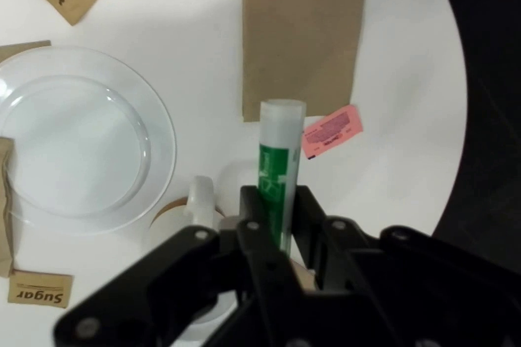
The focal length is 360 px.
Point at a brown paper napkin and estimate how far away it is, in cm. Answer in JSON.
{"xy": [300, 24], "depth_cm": 32.1}
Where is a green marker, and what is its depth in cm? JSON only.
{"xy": [282, 111], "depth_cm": 14.6}
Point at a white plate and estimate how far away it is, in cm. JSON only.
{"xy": [63, 99], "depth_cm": 32.6}
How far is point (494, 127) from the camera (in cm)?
121.8
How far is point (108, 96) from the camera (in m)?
0.328
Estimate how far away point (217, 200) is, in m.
0.383
